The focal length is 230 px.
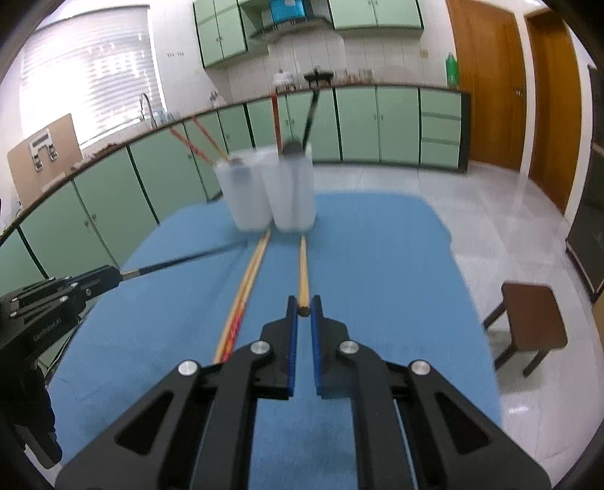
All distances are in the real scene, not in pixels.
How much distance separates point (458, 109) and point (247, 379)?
2.175 meters

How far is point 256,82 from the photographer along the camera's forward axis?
2.272 meters

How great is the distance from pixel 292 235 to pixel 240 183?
0.378 feet

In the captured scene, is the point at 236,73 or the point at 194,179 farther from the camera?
the point at 236,73

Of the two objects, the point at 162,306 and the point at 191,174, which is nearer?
the point at 162,306

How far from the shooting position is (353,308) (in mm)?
240

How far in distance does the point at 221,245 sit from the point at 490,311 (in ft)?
3.226

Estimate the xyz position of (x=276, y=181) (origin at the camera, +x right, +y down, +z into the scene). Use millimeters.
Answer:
(-39, -93, 319)

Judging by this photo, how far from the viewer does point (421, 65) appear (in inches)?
61.35

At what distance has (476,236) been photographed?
1040mm

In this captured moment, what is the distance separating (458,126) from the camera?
143.7cm

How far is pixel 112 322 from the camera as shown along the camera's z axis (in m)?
0.256

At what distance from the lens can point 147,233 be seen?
132.3 centimetres

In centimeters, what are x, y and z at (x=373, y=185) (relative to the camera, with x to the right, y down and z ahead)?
(53.3, -47.2, 167.8)

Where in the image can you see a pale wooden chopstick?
[303, 268]

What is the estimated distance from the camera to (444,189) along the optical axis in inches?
58.79

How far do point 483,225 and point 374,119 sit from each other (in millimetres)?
1252

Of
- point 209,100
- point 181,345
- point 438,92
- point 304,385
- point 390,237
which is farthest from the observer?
point 209,100
